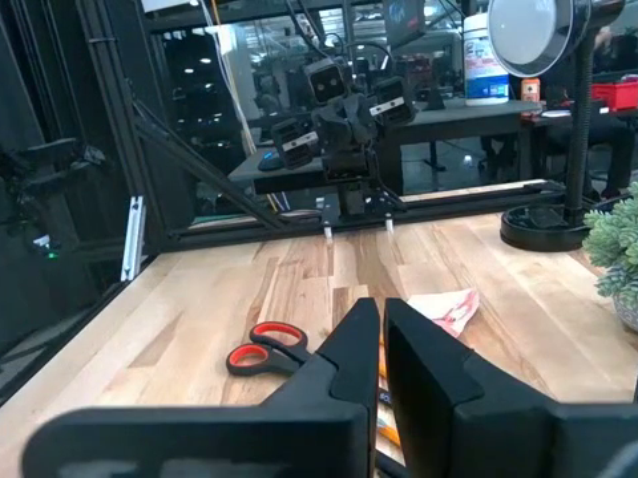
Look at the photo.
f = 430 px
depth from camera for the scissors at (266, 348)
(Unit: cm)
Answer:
41.4 cm
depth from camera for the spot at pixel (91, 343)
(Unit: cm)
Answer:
50.5 cm
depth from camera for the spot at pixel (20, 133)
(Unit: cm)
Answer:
173.0 cm
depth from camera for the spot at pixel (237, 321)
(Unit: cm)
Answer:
50.2 cm
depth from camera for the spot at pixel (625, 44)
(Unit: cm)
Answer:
264.1 cm
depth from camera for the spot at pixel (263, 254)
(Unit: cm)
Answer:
70.2 cm
